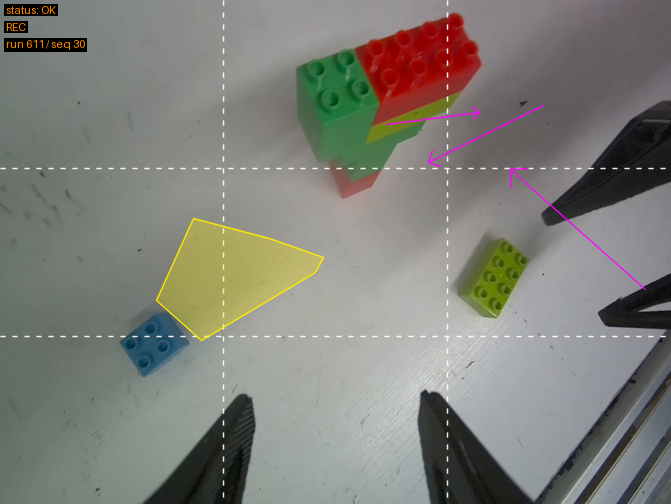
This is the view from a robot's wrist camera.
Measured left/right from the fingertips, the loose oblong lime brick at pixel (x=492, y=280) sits 138mm right.
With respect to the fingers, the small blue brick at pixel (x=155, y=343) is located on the left.
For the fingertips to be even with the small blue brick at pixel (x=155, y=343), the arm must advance 96mm.
